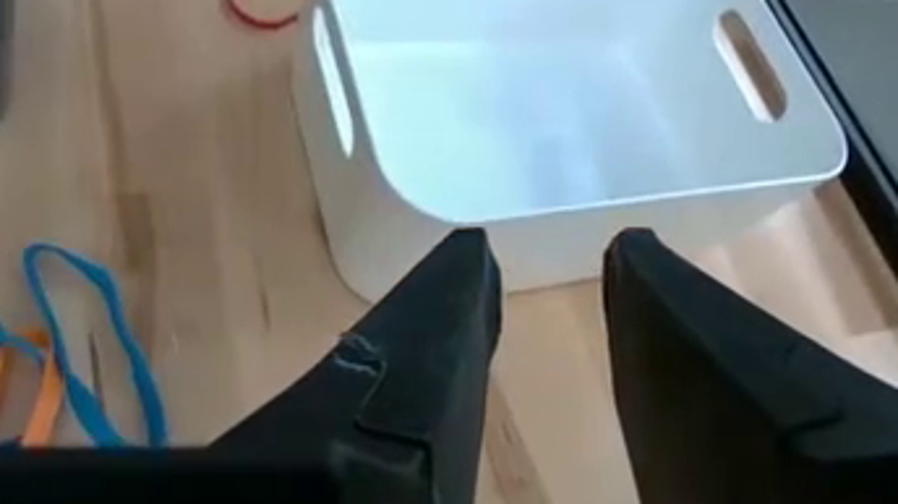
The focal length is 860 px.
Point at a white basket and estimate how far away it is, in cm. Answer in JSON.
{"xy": [549, 110], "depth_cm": 39.4}
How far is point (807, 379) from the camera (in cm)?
6.8
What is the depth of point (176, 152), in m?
0.318
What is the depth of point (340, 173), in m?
0.290
